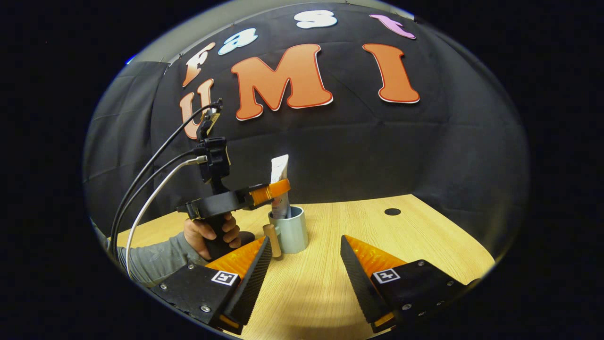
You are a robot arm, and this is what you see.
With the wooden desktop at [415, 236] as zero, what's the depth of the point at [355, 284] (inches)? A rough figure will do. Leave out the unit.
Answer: -6
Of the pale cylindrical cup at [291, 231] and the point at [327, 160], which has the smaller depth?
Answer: pale cylindrical cup at [291, 231]
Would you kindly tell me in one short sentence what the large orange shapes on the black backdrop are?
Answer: They are letters spelling "UMI".
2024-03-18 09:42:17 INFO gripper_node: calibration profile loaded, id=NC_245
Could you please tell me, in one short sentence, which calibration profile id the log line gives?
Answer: The calibration profile id is NC_245.
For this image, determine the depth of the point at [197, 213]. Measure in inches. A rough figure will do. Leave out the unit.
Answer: 6
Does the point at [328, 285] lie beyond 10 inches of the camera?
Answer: Nope
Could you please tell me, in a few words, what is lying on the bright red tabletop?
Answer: The tabletop is light wood, not red.
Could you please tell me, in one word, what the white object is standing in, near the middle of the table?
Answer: Mug
